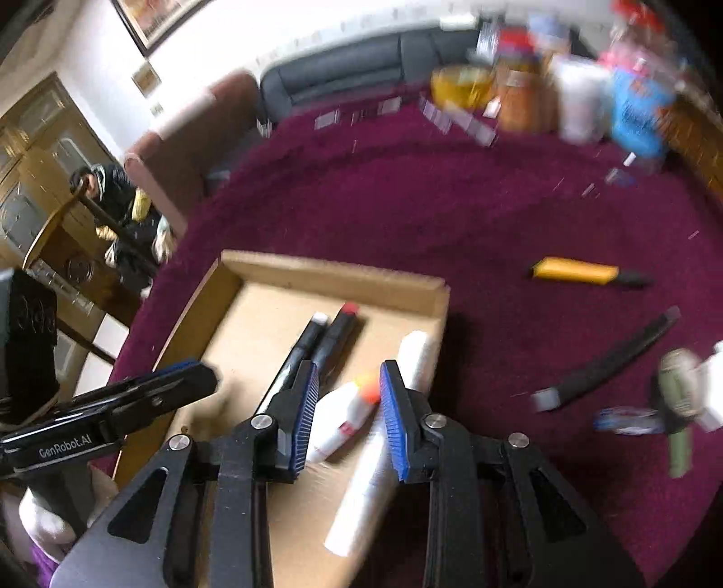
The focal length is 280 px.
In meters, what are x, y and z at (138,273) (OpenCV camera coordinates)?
(-1.261, -0.142, 1.330)

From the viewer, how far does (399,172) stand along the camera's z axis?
0.281m

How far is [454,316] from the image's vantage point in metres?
0.175

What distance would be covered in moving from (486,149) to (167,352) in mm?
389

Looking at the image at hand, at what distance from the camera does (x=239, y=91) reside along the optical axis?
1.183 meters

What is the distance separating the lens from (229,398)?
192 mm

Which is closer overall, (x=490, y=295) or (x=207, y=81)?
(x=490, y=295)

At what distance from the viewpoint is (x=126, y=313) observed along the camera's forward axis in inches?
26.45

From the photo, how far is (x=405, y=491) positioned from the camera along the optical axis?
0.126 meters

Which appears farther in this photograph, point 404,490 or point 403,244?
point 403,244

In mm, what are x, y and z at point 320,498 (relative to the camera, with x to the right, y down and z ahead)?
(-16, 121, 135)

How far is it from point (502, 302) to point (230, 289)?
0.232 m

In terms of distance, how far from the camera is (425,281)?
15.4 centimetres

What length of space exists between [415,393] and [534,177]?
0.840 ft

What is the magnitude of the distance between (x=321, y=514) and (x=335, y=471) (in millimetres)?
30

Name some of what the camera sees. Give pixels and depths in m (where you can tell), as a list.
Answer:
- white tube [364,487]: 0.122 m
- orange cap [368,387]: 0.148 m
- yellow utility knife [583,272]: 0.145 m
- shallow cardboard tray [330,272]: 0.184 m
- black bar [610,367]

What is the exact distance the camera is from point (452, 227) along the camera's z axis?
21.6 cm

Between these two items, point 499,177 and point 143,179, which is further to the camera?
point 143,179
